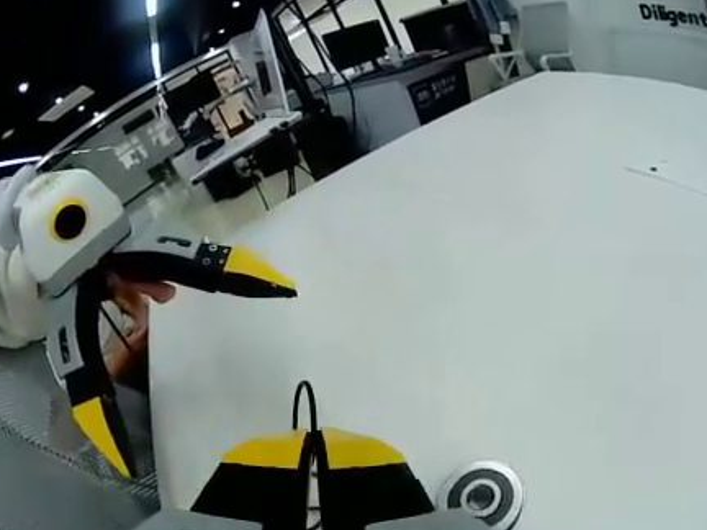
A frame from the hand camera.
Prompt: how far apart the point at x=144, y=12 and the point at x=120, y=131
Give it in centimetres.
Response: I'd say 218.3 cm.

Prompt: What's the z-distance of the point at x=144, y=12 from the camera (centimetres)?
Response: 268.6 cm or so.

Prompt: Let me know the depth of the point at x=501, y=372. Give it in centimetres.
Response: I'd estimate 19.8 cm.

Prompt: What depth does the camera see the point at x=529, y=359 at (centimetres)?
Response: It's 19.6 cm away.

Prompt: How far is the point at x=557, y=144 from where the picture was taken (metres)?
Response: I'd estimate 0.415 m.

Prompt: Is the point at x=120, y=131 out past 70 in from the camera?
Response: Yes.

